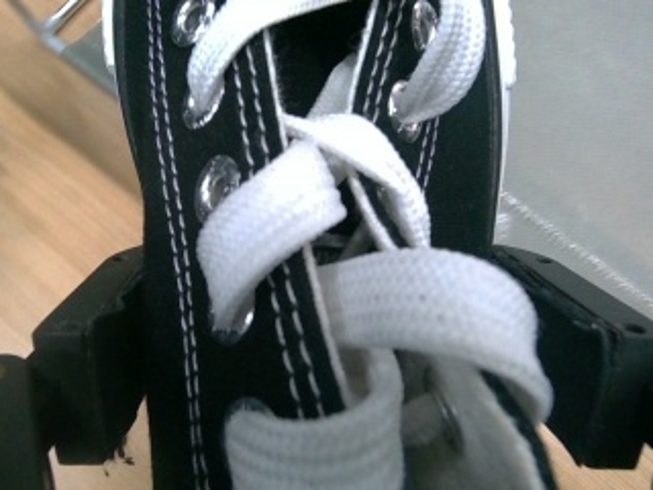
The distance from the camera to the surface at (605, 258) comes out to 36.3 cm.
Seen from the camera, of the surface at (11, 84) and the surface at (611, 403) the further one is the surface at (11, 84).
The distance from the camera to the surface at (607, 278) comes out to 36.0 cm.
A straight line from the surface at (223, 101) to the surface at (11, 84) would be 41.3 cm long.
